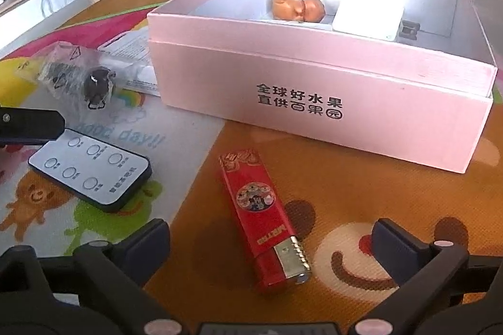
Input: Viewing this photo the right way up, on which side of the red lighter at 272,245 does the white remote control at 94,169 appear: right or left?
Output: left
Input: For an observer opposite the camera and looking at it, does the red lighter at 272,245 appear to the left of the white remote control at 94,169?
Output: yes
